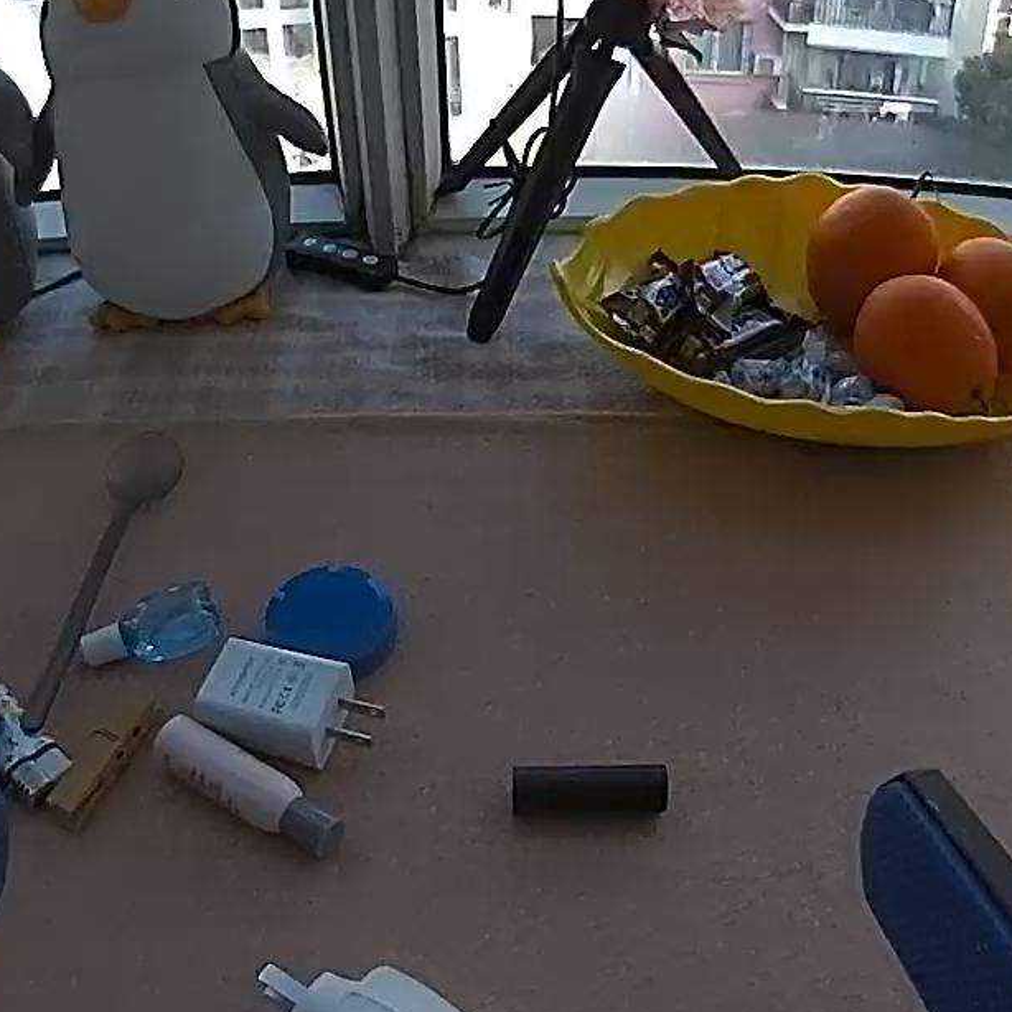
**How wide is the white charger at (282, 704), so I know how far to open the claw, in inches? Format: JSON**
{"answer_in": 1.5}

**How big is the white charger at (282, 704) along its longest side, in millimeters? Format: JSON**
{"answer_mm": 62}

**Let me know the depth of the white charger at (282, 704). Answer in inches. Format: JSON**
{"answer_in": 13.4}

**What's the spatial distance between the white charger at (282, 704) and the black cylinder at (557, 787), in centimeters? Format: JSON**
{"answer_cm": 9.7}

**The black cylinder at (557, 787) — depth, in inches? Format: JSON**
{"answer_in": 12.6}

